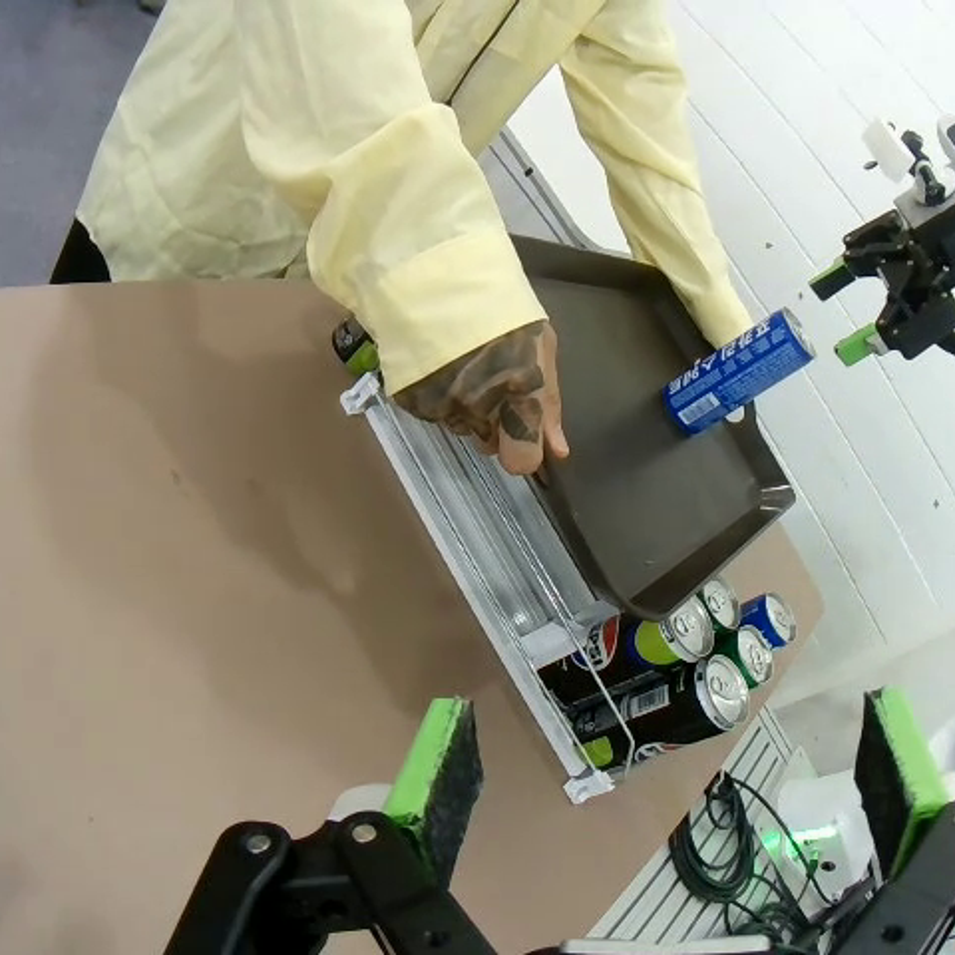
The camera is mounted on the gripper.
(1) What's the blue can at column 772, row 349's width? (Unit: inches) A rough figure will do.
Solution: 2 in
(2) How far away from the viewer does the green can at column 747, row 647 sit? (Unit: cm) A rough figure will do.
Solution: 55 cm
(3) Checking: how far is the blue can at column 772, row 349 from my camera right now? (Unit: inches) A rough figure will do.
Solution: 22 in
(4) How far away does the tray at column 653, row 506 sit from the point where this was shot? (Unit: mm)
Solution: 546 mm
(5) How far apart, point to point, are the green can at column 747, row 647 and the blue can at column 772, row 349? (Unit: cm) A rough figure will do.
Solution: 24 cm
